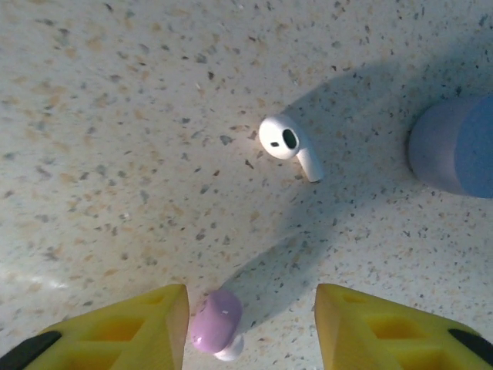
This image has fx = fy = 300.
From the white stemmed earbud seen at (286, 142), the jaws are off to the left as seen in the photo.
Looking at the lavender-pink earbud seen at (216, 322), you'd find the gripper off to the right in this shot.
